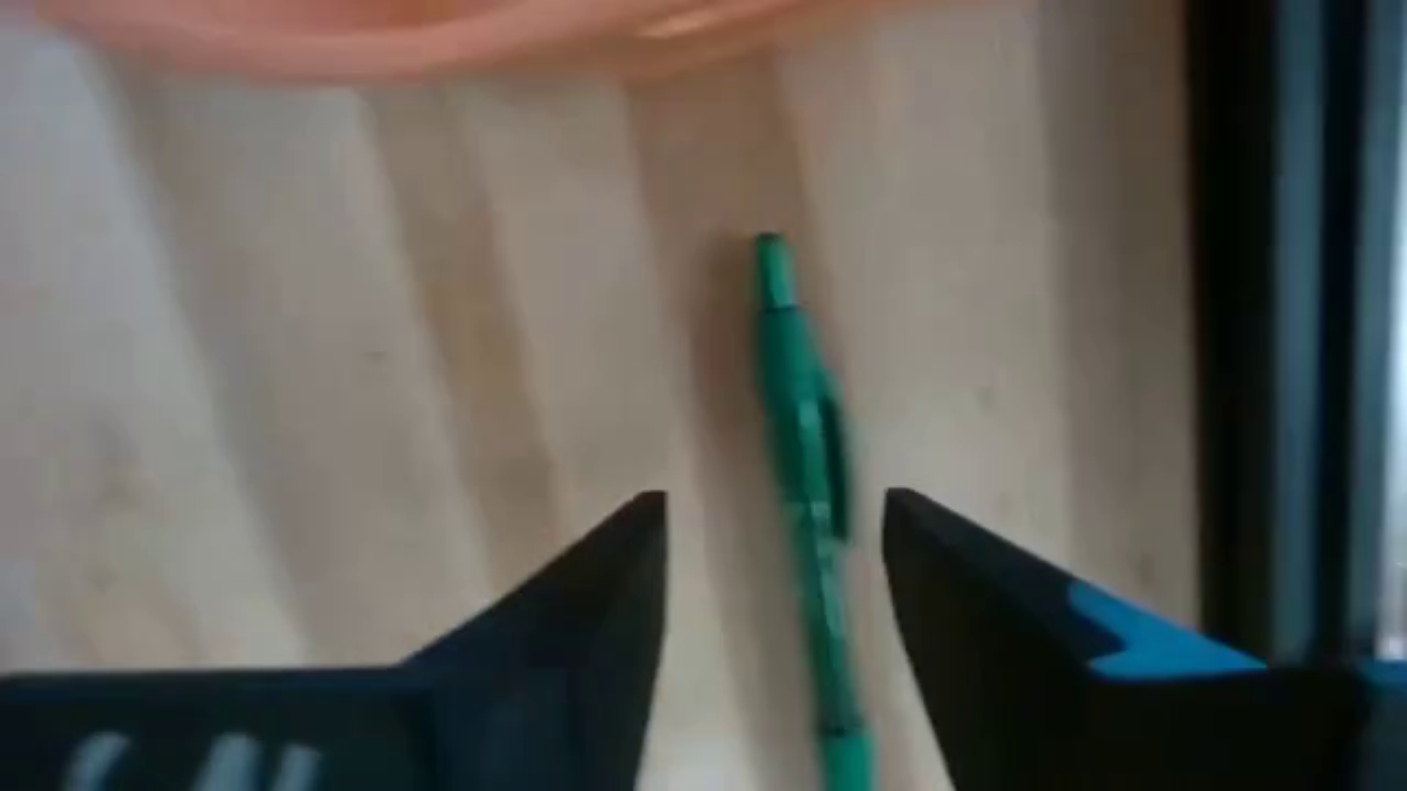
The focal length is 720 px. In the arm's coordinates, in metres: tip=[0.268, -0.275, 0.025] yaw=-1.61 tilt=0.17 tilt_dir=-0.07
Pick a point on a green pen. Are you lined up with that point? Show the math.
Green pen: at (803, 506)
Spot straight below the gripper: (771, 463)
Offset right in the image ≈ 0.006 m
Offset up in the image ≈ -0.009 m
Image right, in the arm's axes = (cos(yaw), sin(yaw)) = (cos(-1.61), sin(-1.61)) = (-0.039, -0.999)
Image up, in the arm's axes = (-sin(yaw), cos(yaw)) = (0.999, -0.039)
Move = offset right × image right + offset up × image up = 0.006 × (-0.039, -0.999) + (-0.009) × (0.999, -0.039) = (-0.009, -0.006) m
Target = tip + move = (0.268, -0.275) + (-0.009, -0.006) = (0.259, -0.281) m
Distance to move = √((-0.009)² + (-0.006)²) = 0.011 m
Lined up (within 0.02 m)? 0.011 < 0.02, so yes
